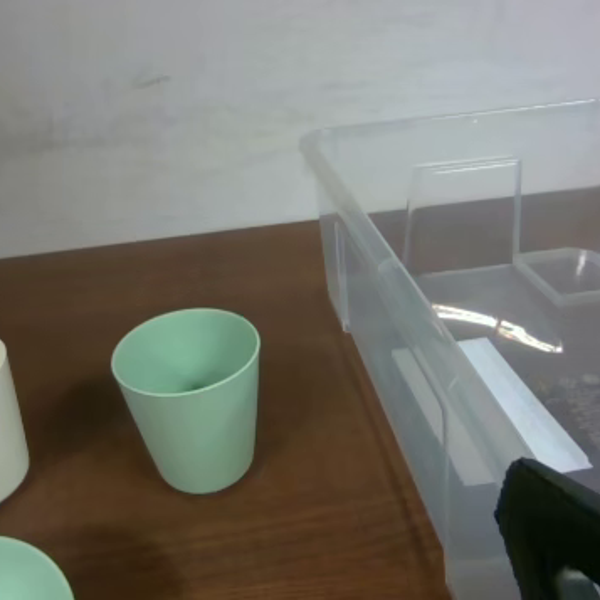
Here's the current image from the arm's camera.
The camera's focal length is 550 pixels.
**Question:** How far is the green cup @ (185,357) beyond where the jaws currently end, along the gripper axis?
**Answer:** ~210 mm

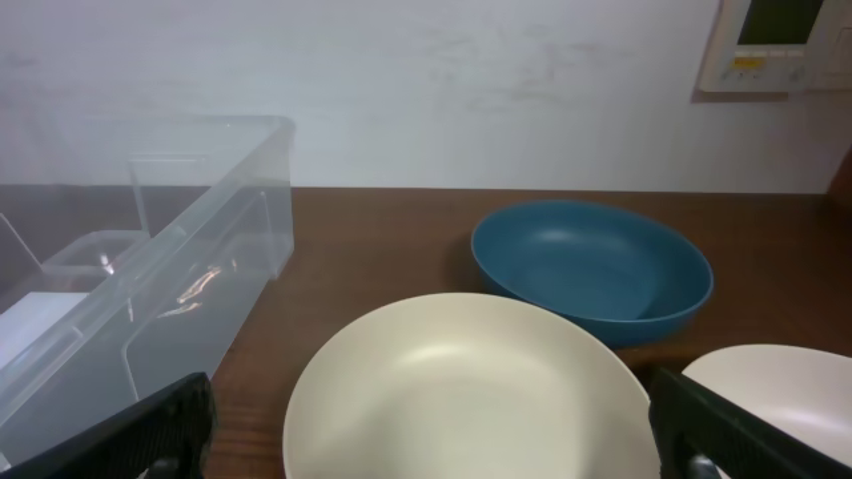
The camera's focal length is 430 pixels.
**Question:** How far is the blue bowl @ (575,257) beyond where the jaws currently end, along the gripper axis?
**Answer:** ~336 mm

